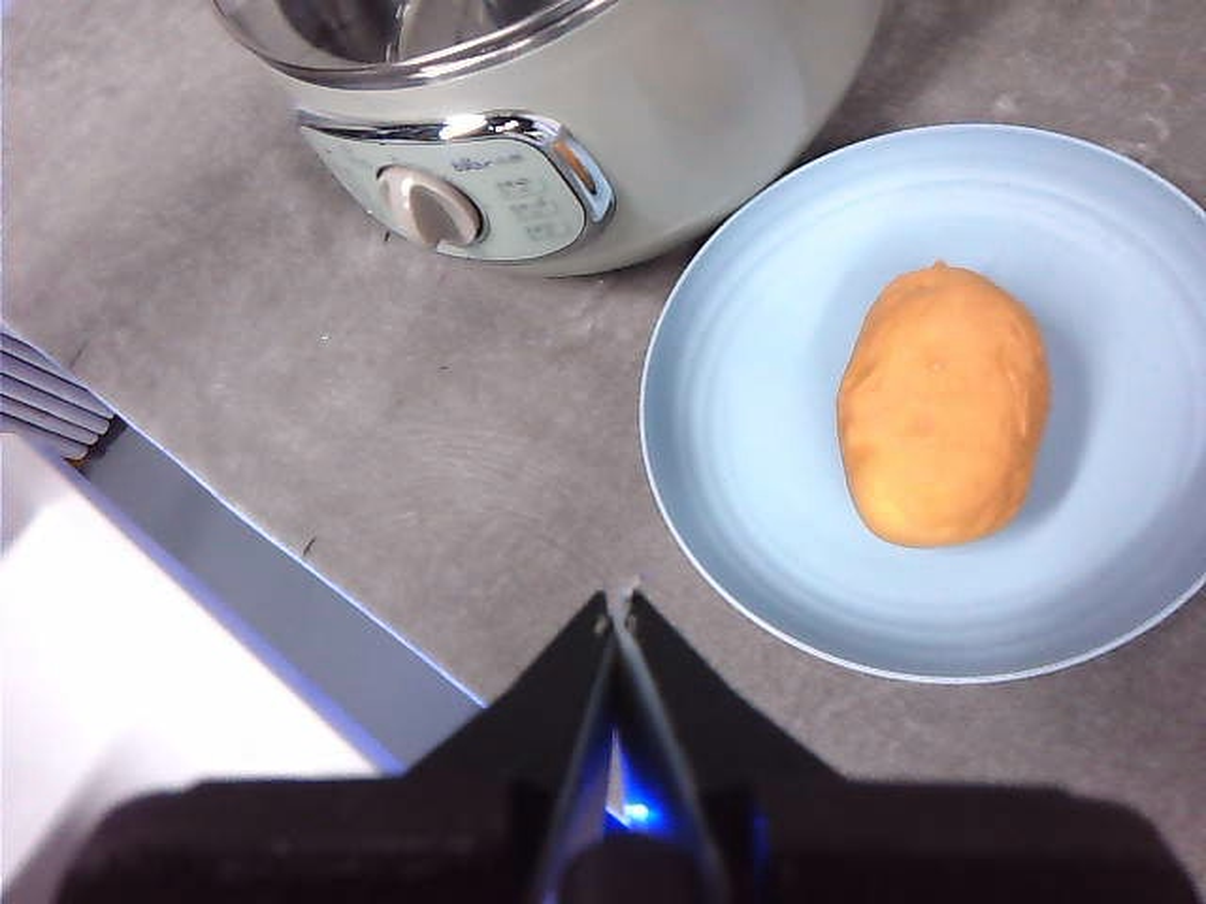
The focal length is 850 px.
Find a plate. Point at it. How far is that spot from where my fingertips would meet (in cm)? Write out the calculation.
Where the fingertips would meet: at (617, 613), depth ≈ 13.4 cm
Plate: at (754, 434), depth ≈ 32.2 cm
Ahead = object depth - fingertip depth = 32.2 - 13.4 = 18.8 cm
Right of the fingertips ≈ 5.2 cm
Down from the fingertips ≈ -3.2 cm
Straight-line distance = sqrt(ahead^2 + right^2 + down^2) = sqrt(18.8^2 + 5.2^2 + (-3.2)^2) = 19.8 cm
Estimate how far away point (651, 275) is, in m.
0.367
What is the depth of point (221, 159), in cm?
50.0
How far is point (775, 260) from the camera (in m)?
0.338
